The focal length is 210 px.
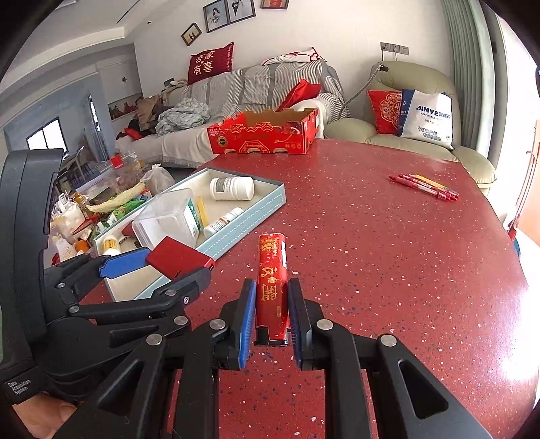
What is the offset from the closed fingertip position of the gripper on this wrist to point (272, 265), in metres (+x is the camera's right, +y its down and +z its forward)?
(-0.001, -0.015, 0.001)

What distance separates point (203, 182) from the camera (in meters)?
0.429

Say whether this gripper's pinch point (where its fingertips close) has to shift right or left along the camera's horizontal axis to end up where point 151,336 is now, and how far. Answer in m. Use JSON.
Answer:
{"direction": "left", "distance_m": 0.049}

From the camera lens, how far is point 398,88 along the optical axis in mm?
1035

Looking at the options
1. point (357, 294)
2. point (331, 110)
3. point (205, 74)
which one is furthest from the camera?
point (205, 74)

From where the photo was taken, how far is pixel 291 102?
1.115 m

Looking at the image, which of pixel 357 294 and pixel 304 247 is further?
pixel 304 247

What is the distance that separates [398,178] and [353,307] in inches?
12.14

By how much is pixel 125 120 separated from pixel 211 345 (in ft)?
16.766

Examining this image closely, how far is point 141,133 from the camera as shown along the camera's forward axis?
2031 mm

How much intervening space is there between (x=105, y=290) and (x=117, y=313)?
22.5 cm

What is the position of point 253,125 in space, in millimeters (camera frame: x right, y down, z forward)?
(-48, -279, 499)

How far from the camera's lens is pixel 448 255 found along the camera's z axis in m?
0.209

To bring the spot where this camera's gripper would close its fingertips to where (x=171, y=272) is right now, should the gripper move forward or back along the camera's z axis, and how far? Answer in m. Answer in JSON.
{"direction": "forward", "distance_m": 0.026}

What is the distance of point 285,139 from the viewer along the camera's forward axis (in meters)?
0.501

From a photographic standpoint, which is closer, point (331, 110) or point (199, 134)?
point (331, 110)

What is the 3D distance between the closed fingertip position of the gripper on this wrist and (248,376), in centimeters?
9.2

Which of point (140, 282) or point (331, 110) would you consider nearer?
point (140, 282)

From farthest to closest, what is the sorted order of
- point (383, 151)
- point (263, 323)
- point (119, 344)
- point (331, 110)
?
1. point (331, 110)
2. point (383, 151)
3. point (263, 323)
4. point (119, 344)

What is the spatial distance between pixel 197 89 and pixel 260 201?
92.14 inches

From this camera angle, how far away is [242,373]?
0.149 meters

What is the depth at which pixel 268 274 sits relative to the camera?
0.126 m

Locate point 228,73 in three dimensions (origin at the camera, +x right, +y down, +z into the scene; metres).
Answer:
(-0.451, -1.618, 1.655)

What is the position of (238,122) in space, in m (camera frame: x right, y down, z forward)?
(-0.124, -0.400, 0.687)

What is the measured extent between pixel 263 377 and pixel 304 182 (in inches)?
13.40

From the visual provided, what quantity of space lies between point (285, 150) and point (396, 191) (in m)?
0.306

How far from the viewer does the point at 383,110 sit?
3.396 ft
